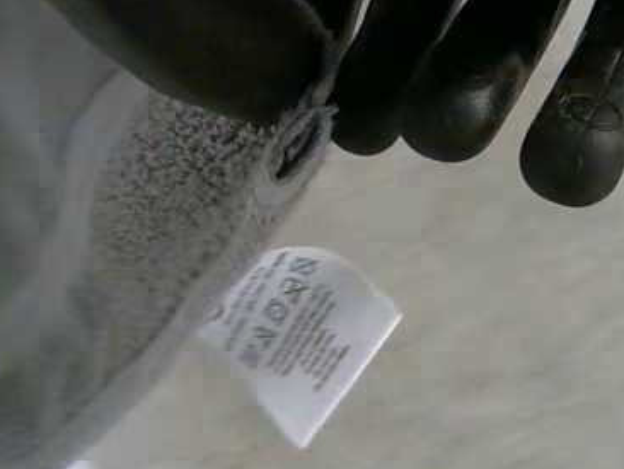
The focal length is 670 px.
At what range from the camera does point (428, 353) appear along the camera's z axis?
1.872 feet

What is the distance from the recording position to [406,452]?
22.76 inches

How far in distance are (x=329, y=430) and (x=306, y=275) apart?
13.6 cm

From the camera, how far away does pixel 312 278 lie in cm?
58.1

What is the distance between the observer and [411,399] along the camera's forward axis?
1.888 feet

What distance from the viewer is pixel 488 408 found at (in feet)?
1.851

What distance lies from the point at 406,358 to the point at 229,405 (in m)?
0.160

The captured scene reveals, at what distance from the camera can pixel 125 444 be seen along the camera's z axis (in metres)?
0.609

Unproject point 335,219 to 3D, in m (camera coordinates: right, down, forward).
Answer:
(0.021, -0.013, 0.580)

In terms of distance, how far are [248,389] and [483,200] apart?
0.260 metres

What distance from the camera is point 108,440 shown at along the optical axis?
61.1 cm

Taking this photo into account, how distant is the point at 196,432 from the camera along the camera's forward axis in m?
0.601

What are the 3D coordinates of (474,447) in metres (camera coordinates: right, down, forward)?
(0.139, 0.181, 0.568)

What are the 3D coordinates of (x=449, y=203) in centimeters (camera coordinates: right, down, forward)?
(11.5, -2.6, 55.6)

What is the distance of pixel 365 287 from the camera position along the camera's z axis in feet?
1.882
